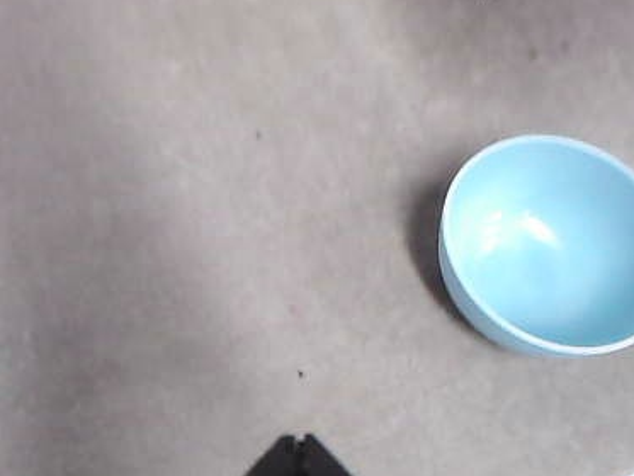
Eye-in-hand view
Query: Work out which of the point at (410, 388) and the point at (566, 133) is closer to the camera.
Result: The point at (410, 388), I think.
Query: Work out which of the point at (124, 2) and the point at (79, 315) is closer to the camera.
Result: The point at (79, 315), I think.
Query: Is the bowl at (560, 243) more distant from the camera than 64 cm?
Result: no
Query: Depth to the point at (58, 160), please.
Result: That's 42.5 cm.
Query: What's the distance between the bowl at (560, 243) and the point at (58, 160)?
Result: About 28.0 cm.
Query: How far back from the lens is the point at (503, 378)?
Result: 40.6 cm.
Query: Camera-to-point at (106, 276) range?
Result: The point at (106, 276) sits about 39.8 cm away.
